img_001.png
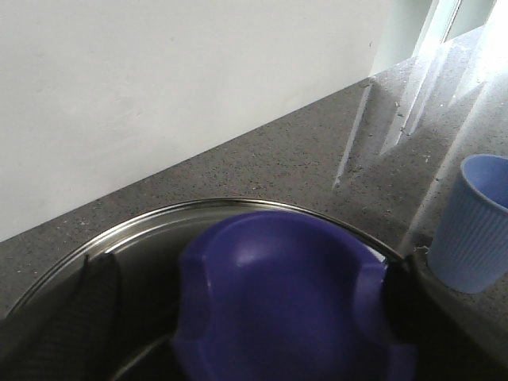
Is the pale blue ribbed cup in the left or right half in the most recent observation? right
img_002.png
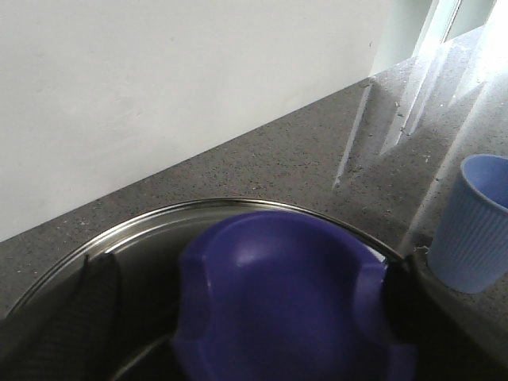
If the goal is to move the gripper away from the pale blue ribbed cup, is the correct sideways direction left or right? left
